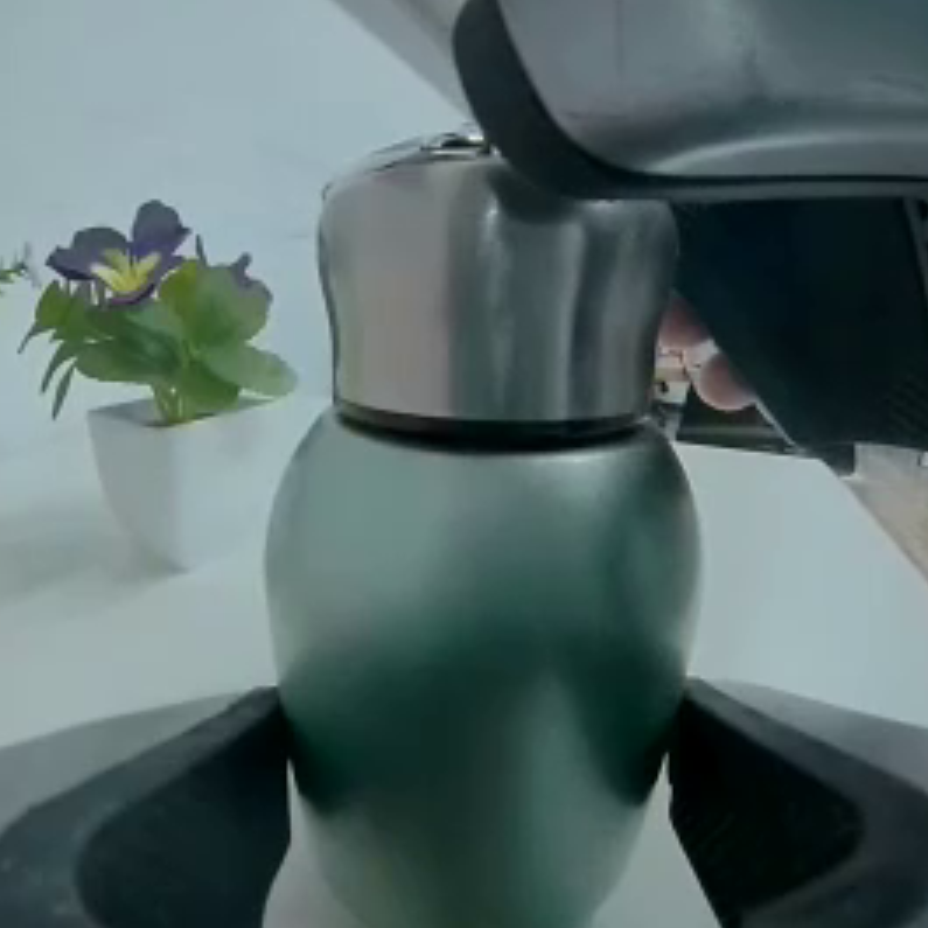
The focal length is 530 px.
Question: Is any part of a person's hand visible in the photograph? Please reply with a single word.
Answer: Yes

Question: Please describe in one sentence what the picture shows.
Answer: A green bottle with a shiny metallic lid stands between two dark gripper jaws, with a grey and black object at the upper right, a person's fingers behind it, and a purple-flowered plant in a white pot on a white surface to the left.

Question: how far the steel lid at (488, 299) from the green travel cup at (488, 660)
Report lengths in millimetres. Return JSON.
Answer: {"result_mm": 40}

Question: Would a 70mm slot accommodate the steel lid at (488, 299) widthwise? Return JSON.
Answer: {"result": true}

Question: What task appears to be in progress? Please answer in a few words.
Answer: Gripping or handling a bottle.

